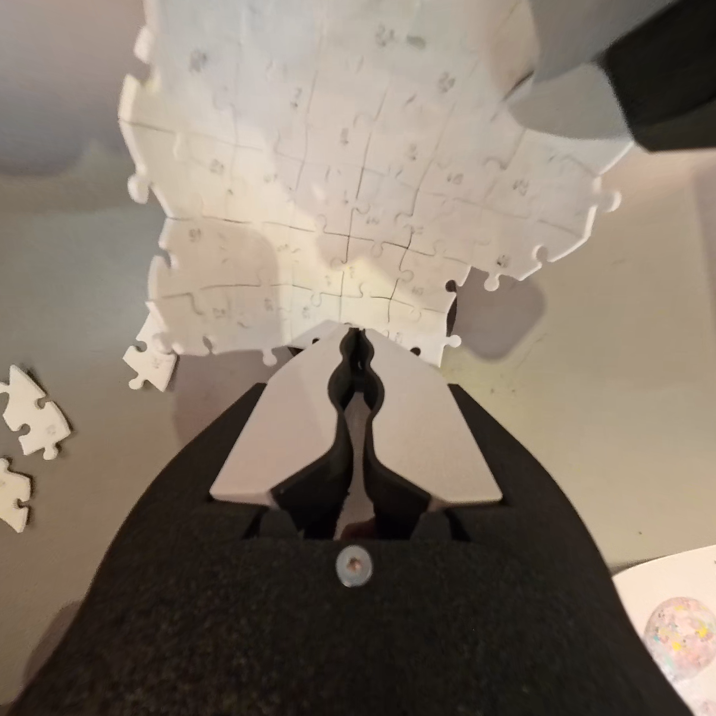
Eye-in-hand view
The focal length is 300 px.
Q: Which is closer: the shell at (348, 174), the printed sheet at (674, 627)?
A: shell
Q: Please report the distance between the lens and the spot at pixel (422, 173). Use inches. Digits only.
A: 4.7
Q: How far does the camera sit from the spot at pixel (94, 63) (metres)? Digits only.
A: 0.146
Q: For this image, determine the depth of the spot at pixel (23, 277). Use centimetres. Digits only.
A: 14.7
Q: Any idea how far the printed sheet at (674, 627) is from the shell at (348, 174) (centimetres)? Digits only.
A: 28.3
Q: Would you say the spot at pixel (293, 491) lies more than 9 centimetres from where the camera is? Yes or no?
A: no
